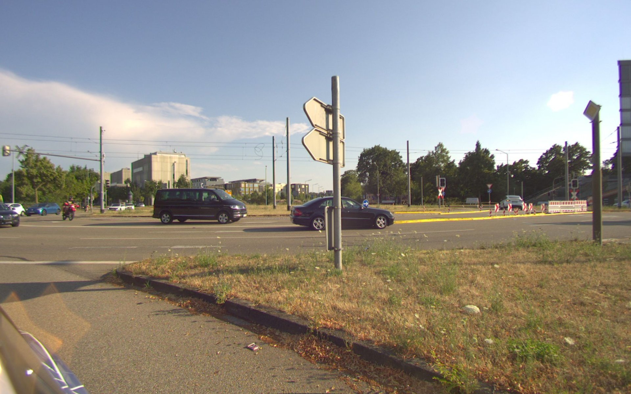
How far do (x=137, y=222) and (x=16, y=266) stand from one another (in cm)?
1299

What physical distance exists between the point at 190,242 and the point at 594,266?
33.0ft

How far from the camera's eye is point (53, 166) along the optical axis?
54440 millimetres

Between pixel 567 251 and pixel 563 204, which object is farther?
pixel 563 204

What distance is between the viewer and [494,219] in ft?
60.3

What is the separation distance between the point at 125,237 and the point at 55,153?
26.5 metres

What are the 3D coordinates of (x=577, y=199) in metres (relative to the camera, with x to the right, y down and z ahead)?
(24.30, 0.27, 29.80)

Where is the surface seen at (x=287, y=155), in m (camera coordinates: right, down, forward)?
(-2.17, -3.70, 31.05)

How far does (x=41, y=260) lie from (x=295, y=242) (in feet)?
21.7

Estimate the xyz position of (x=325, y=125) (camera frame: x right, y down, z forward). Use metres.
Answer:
(0.27, -1.18, 5.68)

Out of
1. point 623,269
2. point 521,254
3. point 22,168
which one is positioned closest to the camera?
point 623,269

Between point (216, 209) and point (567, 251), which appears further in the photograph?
point (216, 209)

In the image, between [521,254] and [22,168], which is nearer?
[521,254]

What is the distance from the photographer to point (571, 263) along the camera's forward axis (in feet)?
19.5

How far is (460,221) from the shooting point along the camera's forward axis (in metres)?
17.3

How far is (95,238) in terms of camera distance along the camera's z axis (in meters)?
12.3

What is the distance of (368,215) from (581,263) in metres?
9.00

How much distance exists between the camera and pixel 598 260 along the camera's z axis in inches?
240

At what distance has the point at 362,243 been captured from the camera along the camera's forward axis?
26.0 ft

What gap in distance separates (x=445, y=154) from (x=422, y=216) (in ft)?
180

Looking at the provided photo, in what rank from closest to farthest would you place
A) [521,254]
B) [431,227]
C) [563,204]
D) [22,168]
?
[521,254] < [431,227] < [563,204] < [22,168]

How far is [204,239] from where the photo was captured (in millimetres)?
11163

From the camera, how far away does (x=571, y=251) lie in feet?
21.5
